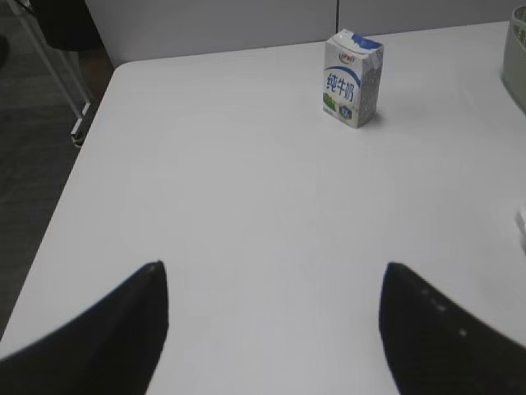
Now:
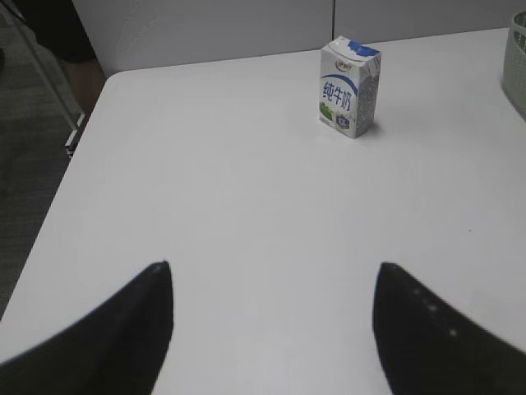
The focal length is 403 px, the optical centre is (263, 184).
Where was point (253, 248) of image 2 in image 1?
[258, 233]
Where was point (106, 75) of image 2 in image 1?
[114, 65]
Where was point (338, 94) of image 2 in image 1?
[341, 85]
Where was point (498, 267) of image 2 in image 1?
[492, 252]
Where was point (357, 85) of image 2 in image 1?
[360, 77]
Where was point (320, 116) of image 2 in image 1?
[324, 106]
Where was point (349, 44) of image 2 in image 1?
[353, 37]
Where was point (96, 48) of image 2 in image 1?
[105, 38]
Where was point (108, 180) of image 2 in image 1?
[118, 167]
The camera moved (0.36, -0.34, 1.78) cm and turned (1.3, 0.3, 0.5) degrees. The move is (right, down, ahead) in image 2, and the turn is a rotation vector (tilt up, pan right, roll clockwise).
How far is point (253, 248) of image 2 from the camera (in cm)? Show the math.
In image 1: (258, 233)
Lens distortion: small
With the camera's turn undone = (258, 233) rotated by (-1.3, -0.3, -0.5) degrees = (256, 242)
Shift in y = 242 - 248 = -6 px, too small to triangulate
Depth by eye ~ 40.8 cm
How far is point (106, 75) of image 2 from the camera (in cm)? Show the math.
In image 1: (114, 65)
Lens distortion: small
With the camera's turn undone = (114, 65) rotated by (-1.3, -0.3, -0.5) degrees = (112, 76)
Shift in x = 112 - 106 = 6 px, too small to triangulate
Depth by eye ~ 67.5 cm
